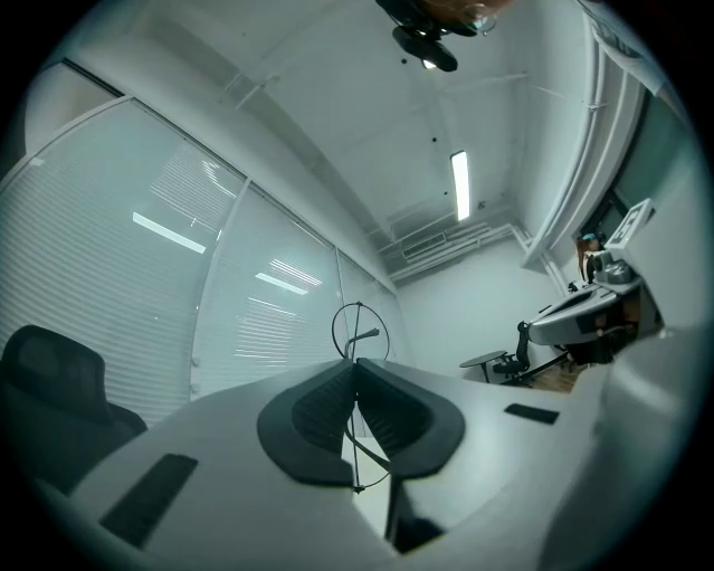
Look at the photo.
Input: Guess how far the surface at 307,172 is from the lens.
Output: About 1.91m
Input: Please verify whether the lens is less than 5m from the surface at 370,197.
Output: Yes
Input: How far away does the surface at 440,171 sit from the point where this was shot?
Output: About 2.13m
Input: I'd like the distance from the camera to the surface at 383,205.
Output: About 2.58m
Input: how far away is the surface at 493,215 from the camera in this shot
Output: About 2.81m
Input: What depth would a depth sensor at the camera report for the surface at 292,349?
Output: About 0.88m
